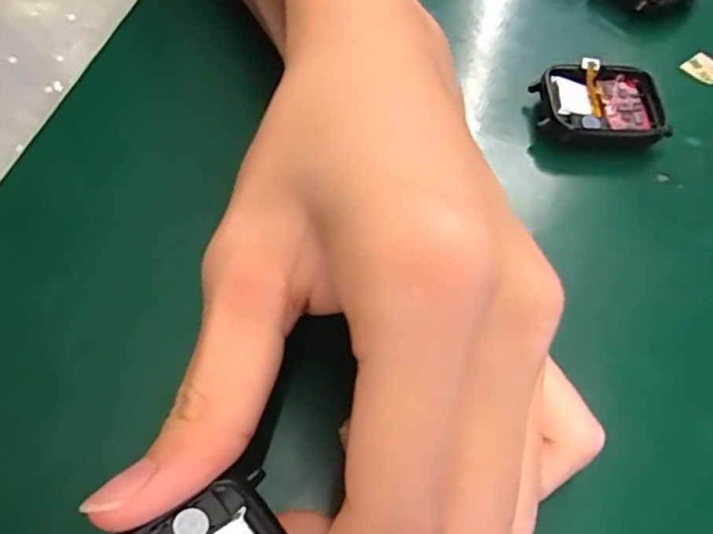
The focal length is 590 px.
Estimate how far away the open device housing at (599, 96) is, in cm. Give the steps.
Edges: (527, 90), (660, 95)
True size ≈ 5.0 cm
Size in the image = √((660 - 527)² + (95 - 90)²) = 133 px
Distance = focal length × true size / size in the image = 590 × 5.0 / 133 = 22.2 cm
